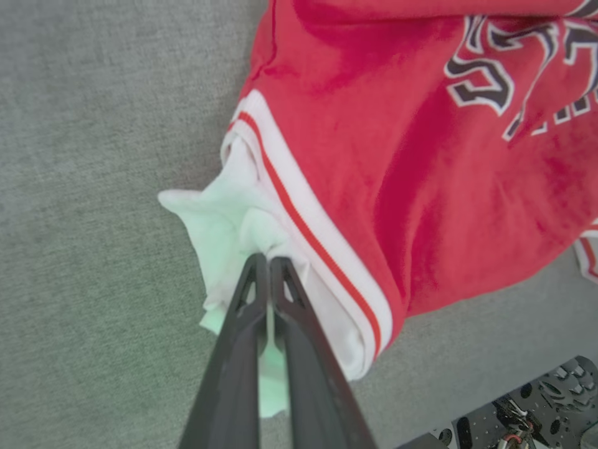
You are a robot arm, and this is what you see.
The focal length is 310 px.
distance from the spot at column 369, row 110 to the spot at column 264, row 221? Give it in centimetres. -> 6.4
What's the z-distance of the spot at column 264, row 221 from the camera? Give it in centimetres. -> 10.6
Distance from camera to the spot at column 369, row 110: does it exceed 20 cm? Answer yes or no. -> no
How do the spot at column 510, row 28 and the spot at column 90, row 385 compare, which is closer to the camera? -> spot at column 90, row 385
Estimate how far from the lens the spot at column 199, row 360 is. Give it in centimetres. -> 12.7
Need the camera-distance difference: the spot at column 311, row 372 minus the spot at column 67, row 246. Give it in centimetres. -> -4.1
